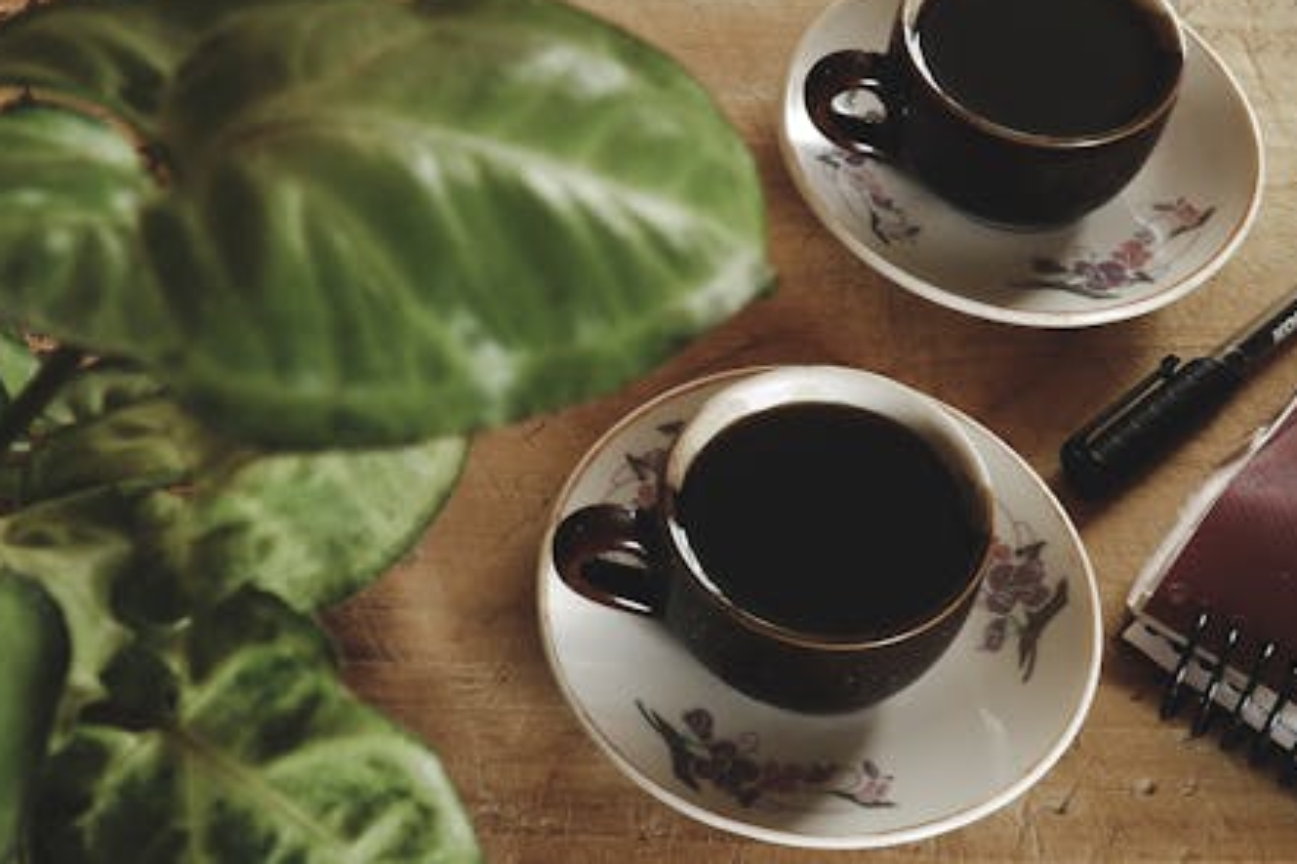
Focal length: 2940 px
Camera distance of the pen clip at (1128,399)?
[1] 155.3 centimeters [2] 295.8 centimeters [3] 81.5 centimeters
3
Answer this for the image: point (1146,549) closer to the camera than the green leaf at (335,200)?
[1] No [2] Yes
1
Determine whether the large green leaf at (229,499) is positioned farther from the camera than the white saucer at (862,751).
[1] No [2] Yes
1
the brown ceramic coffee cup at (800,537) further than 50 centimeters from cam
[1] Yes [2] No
1
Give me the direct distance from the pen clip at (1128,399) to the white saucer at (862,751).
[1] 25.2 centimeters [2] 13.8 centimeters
2
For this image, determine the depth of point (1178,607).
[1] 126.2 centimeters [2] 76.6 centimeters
2
